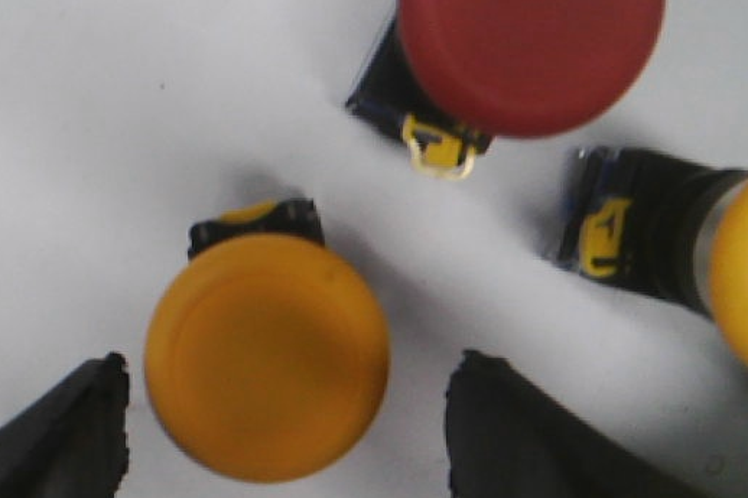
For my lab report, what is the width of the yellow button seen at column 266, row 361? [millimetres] The yellow button seen at column 266, row 361 is roughly 37 mm across.
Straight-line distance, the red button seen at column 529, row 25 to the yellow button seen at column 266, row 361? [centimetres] From the red button seen at column 529, row 25 to the yellow button seen at column 266, row 361 it is 6.2 cm.
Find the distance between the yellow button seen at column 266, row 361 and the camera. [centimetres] The distance from the camera to the yellow button seen at column 266, row 361 is 10.7 cm.
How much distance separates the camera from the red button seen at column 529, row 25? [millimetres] The camera is separated from the red button seen at column 529, row 25 by 102 mm.
